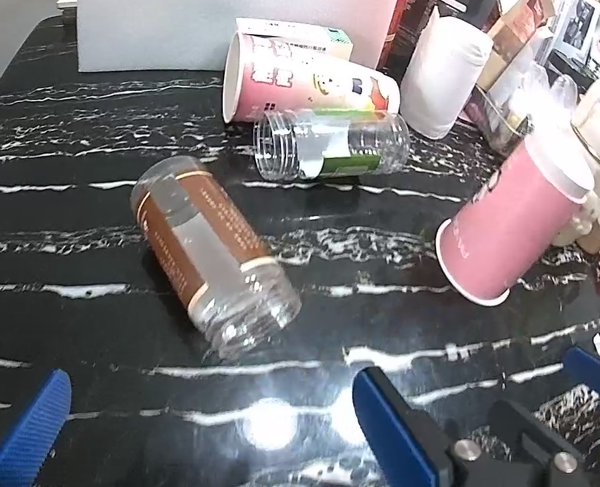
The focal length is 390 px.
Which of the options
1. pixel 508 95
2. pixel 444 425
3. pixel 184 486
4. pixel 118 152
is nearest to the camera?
pixel 184 486

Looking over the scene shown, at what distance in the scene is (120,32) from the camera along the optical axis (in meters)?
0.35

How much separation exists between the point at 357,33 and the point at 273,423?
1.322ft

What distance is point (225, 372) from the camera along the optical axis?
0.748ft

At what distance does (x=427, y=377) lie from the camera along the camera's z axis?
0.26m

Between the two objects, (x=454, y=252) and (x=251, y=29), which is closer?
(x=454, y=252)

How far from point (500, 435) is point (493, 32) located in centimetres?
45.5

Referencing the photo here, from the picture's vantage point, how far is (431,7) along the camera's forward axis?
416 mm

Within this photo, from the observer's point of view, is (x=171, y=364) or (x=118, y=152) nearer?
(x=171, y=364)

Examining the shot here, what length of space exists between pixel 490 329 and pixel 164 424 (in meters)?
0.26

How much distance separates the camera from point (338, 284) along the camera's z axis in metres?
0.29

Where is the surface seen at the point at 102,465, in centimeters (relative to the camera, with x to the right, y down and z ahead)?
(-10.6, 12.8, 17.4)

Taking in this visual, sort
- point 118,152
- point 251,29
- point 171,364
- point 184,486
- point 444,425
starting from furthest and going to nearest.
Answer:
point 251,29 > point 118,152 > point 444,425 > point 171,364 > point 184,486

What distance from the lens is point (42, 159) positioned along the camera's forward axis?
28.5 cm

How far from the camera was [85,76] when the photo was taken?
366 mm

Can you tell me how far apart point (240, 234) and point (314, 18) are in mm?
300

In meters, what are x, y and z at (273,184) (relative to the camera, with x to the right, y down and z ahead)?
(-0.022, -0.049, 0.327)

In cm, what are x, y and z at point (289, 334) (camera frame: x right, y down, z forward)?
(-0.6, 6.0, 25.4)

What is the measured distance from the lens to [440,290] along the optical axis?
1.009 feet

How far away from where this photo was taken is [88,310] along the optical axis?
225mm

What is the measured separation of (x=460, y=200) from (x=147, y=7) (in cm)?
38.5

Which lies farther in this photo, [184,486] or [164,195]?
[164,195]

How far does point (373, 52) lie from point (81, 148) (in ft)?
1.12
